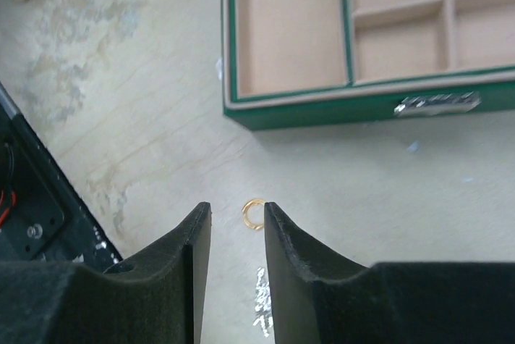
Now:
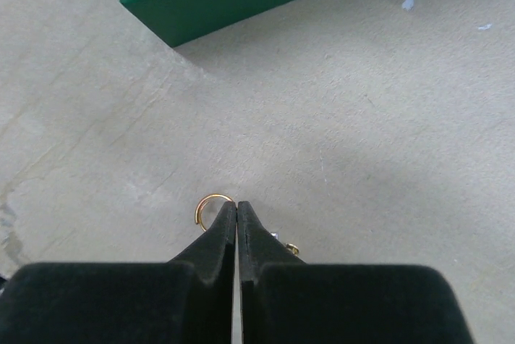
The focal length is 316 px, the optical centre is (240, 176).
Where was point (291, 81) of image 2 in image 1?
[318, 174]
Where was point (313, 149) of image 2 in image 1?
[320, 223]
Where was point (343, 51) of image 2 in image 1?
[359, 165]
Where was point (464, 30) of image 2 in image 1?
[451, 177]
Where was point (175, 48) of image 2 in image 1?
[253, 131]
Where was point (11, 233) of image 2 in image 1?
[120, 210]
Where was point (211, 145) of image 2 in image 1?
[255, 198]
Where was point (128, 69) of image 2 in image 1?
[220, 136]
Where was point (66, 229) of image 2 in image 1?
[151, 219]
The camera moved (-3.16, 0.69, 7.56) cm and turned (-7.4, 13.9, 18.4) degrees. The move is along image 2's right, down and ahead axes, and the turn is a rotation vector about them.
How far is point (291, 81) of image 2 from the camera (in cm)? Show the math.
Match in image 1: (318, 174)
Lens distortion: small
With the camera's turn undone = (318, 174) rotated by (7.4, -13.9, -18.4) degrees = (230, 122)
Parallax in x = 230 - 291 = -61 px
Pixels from centre = 230 - 240 = -10 px
Depth = (focal length · move right - pixels from centre · move ahead) / parallax = (316 · (-3.16) - (-10) · 7.56) / (-61) = (-998.56 - (-75.6)) / (-61) = -922.96 / (-61) = 15.1 cm
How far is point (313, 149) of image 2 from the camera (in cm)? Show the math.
Match in image 1: (320, 223)
Lens distortion: small
With the camera's turn undone = (320, 223) rotated by (7.4, -13.9, -18.4) degrees = (246, 167)
Parallax in x = 246 - 313 = -67 px
Pixels from centre = 246 - 240 = 6 px
Depth = (focal length · move right - pixels from centre · move ahead) / parallax = (316 · (-3.16) - 6 · 7.56) / (-67) = (-998.56 - 45.36) / (-67) = -1043.92 / (-67) = 15.6 cm
